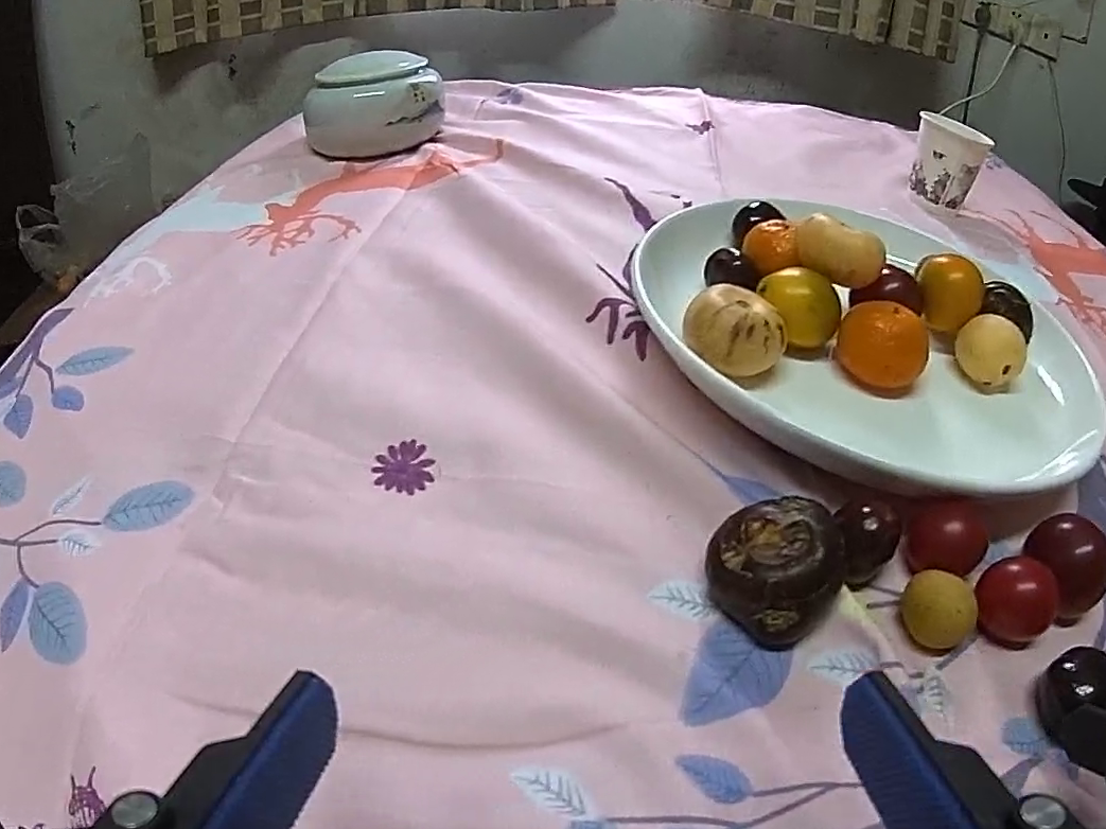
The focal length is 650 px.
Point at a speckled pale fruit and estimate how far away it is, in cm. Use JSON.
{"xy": [731, 329], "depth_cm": 25.5}
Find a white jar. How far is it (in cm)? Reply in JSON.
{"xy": [371, 104], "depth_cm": 47.2}
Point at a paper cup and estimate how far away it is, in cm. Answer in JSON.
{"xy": [954, 152], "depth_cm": 43.4}
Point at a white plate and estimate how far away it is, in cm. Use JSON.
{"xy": [954, 439], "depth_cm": 26.4}
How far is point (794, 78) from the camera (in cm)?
100.8
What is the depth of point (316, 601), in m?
0.200
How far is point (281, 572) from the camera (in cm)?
20.7
